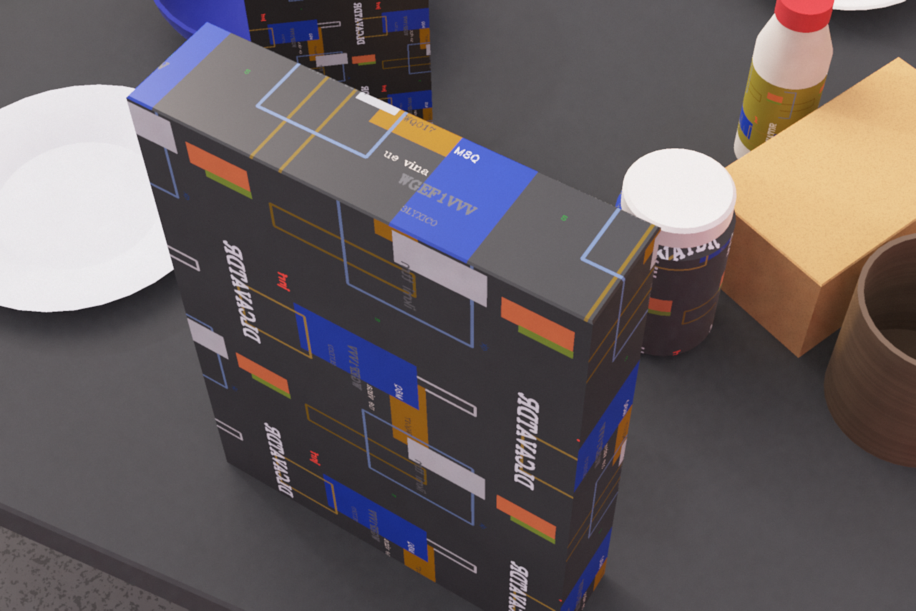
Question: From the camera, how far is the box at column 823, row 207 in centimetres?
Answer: 74.7 centimeters

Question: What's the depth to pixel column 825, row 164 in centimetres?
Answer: 76.5 centimeters

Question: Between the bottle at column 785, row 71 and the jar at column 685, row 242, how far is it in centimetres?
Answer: 15.1 centimeters

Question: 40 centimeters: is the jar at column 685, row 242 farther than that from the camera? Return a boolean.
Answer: true

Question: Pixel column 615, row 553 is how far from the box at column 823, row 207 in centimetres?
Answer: 21.5 centimeters

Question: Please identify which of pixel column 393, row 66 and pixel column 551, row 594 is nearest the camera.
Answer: pixel column 551, row 594

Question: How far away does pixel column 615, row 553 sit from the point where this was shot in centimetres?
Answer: 69.9 centimeters

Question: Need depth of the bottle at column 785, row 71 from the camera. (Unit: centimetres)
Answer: 78.0 centimeters

